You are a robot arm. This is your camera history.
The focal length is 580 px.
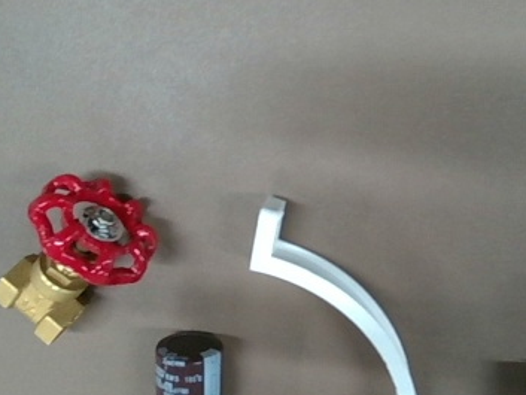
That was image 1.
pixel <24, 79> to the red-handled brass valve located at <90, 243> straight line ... 8.3 centimetres
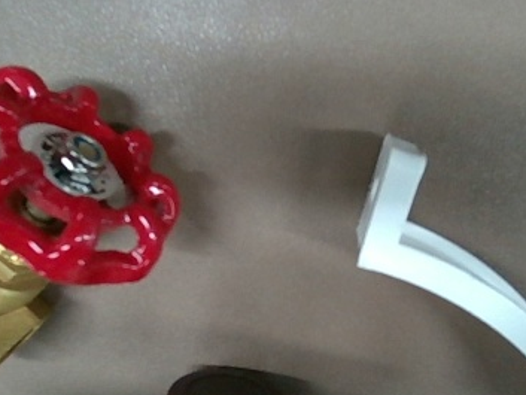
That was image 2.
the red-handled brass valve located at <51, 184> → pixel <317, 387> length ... 8.9 centimetres
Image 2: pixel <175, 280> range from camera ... 15.2 centimetres
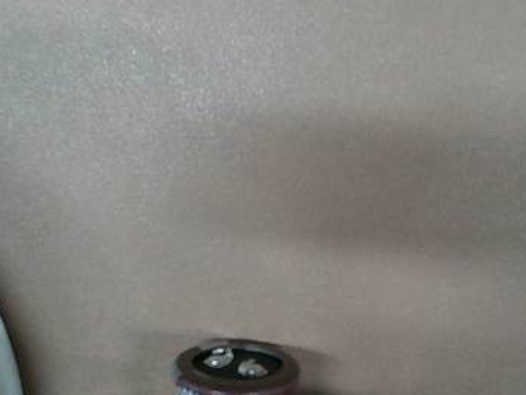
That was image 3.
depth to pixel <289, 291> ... 14.3 centimetres
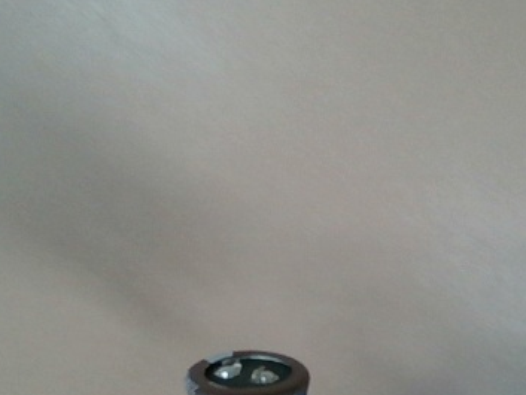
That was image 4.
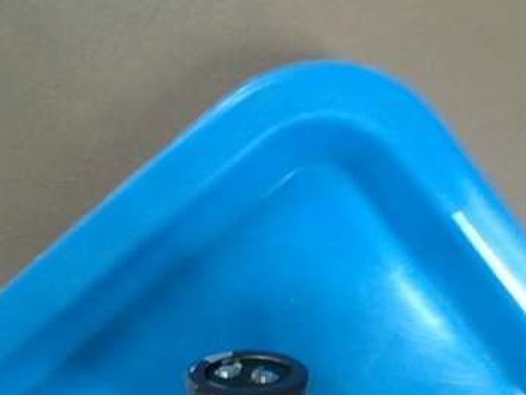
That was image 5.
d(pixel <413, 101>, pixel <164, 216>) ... 6.6 centimetres
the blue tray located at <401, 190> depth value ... 15.1 centimetres
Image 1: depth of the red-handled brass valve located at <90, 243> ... 21.8 centimetres
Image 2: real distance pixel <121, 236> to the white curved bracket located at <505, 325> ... 8.3 centimetres
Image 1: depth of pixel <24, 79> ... 25.2 centimetres
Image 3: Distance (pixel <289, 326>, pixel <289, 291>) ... 0.9 centimetres
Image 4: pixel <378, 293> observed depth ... 26.7 centimetres
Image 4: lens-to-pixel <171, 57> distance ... 26.8 centimetres
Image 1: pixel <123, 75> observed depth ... 24.7 centimetres
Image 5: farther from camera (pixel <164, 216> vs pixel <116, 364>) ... pixel <116, 364>
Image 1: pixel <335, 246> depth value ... 24.9 centimetres
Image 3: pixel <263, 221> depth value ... 14.2 centimetres
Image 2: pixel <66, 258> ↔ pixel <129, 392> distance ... 7.1 centimetres
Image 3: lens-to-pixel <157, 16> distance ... 14.0 centimetres
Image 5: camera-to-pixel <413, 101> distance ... 13.9 centimetres
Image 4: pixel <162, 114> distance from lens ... 27.1 centimetres
